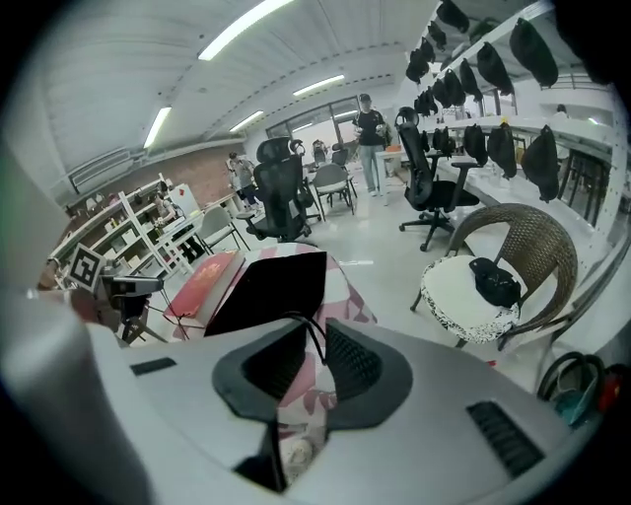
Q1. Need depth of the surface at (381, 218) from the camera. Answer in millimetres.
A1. 1823 millimetres.

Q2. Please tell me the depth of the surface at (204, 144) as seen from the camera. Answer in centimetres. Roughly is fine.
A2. 325 centimetres.

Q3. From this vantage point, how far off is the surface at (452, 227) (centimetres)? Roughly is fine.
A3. 104 centimetres.

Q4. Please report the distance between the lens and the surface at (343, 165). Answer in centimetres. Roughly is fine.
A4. 279 centimetres.

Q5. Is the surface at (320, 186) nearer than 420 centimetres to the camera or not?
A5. Yep.

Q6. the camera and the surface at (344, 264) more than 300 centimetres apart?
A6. Nope.

